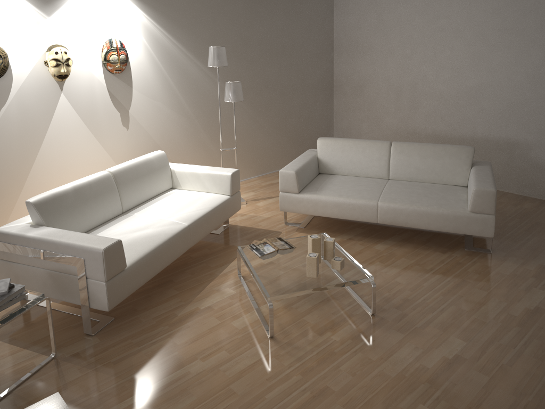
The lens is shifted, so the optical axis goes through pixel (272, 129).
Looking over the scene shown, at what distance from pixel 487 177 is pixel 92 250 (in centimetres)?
303

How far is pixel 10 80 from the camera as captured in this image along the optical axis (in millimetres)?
3908

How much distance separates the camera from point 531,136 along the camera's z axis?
16.1ft

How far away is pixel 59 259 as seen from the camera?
9.06 feet

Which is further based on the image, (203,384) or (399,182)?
(399,182)

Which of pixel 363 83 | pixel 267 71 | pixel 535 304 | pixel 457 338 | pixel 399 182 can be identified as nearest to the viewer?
pixel 457 338

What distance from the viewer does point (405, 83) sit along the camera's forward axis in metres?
5.92

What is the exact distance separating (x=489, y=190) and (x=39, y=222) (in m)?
3.20

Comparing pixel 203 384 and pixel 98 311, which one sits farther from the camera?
pixel 98 311

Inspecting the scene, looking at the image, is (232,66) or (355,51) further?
(355,51)

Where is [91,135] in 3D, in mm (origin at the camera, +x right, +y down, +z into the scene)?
(-1724, 54, 4434)

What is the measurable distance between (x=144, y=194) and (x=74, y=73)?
1.32 meters

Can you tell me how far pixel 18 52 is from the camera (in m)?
3.92

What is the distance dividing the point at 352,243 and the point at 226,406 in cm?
200

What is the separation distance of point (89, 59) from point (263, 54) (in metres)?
2.17

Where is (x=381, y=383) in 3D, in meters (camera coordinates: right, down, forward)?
(0.55, 1.28, 2.36)

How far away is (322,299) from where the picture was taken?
3130 millimetres

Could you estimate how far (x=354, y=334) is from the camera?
275 cm

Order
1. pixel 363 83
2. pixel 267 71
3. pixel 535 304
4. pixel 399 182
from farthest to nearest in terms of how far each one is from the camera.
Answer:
pixel 363 83 → pixel 267 71 → pixel 399 182 → pixel 535 304

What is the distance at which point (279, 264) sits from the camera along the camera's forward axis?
3103mm

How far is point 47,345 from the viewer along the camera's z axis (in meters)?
2.71

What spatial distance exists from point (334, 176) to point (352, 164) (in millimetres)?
207

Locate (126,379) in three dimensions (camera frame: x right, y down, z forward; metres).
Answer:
(-0.76, 1.30, 2.42)
